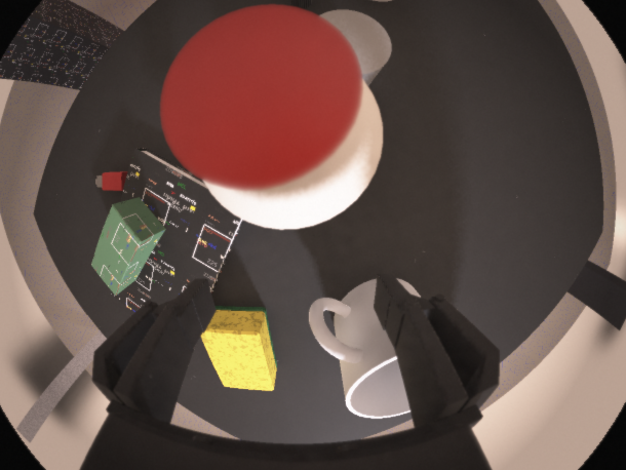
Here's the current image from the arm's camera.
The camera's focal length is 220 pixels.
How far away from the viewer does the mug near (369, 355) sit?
11.8 cm
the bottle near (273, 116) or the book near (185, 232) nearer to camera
the bottle
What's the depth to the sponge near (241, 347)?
16.5 cm
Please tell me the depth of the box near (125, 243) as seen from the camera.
12.2 cm
